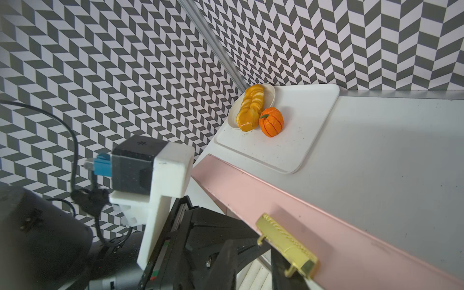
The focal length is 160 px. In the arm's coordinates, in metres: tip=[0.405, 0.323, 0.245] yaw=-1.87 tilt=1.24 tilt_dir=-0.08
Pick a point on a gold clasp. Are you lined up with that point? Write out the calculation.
Gold clasp: at (286, 250)
Going straight down, the gripper lands at: (323, 278)
Offset right in the picture ≈ 0.025 m, ignoring height (the point only appears left of the landing spot because of the viewpoint)
Offset up in the picture ≈ -0.008 m, ignoring height (the point only appears above the landing spot because of the viewpoint)
Picture right, in the arm's axes = (cos(yaw), sin(yaw)) = (cos(-1.87), sin(-1.87)) = (-0.295, -0.956)
Picture up, in the arm's axes = (-sin(yaw), cos(yaw)) = (0.956, -0.295)
Move = offset right · picture right + offset up · picture up = 0.025 · (-0.295, -0.956) + (-0.008) · (0.956, -0.295) = (-0.015, -0.022) m
Target = tip + move = (0.405, 0.323) + (-0.015, -0.022) = (0.390, 0.301) m
Distance to move = √((-0.015)² + (-0.022)²) = 0.027 m
Lined up (within 0.02 m)? 0.027 ≥ 0.02, so no
